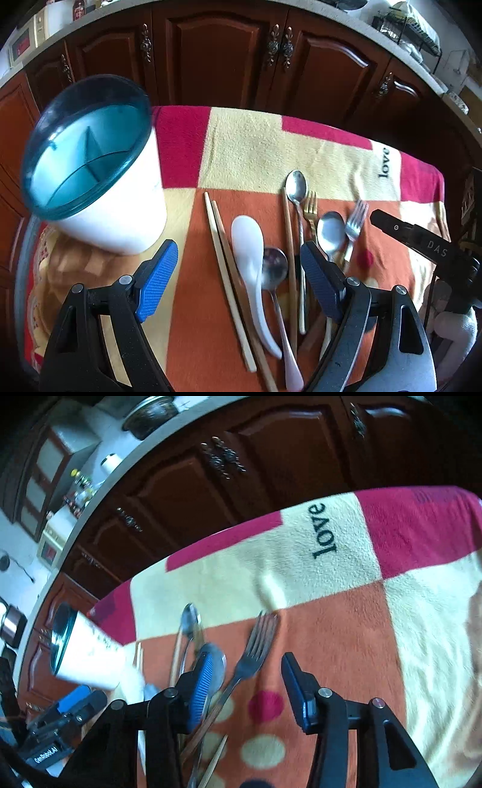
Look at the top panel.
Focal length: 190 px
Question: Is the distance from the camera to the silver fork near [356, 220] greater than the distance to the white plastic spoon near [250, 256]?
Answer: yes

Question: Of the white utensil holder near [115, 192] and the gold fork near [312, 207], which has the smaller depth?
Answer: the white utensil holder

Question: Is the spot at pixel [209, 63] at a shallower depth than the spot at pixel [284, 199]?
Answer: no

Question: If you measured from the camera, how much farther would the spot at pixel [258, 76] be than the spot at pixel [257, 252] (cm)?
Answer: 36.8 centimetres

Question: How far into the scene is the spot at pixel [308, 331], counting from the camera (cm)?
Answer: 14.1 centimetres

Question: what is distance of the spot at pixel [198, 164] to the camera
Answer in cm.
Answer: 21.9 centimetres

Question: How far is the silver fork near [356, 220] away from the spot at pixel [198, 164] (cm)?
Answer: 22.5 centimetres

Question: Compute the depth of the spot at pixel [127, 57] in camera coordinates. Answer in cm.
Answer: 41.4 centimetres

